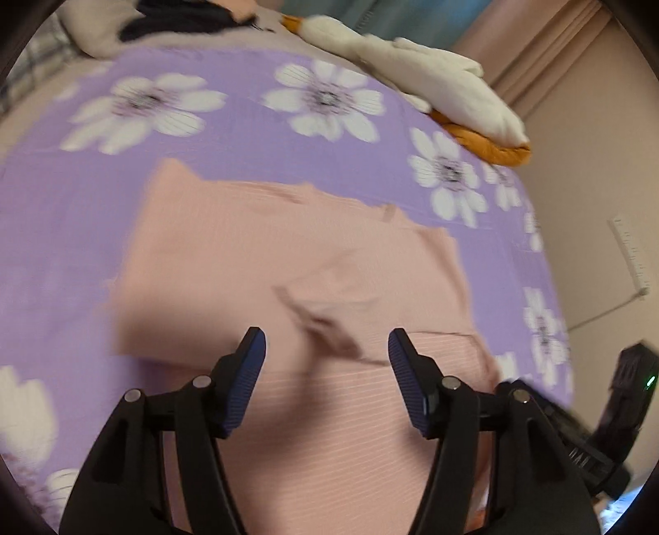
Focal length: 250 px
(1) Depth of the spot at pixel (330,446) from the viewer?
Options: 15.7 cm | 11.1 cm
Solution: 15.7 cm
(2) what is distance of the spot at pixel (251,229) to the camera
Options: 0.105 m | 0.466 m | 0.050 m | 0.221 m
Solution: 0.221 m
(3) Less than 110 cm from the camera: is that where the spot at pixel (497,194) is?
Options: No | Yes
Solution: Yes
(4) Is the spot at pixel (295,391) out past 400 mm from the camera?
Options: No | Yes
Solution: No
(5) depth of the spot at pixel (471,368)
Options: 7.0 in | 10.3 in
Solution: 10.3 in
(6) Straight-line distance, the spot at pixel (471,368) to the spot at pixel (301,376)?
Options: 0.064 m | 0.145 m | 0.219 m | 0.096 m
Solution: 0.219 m
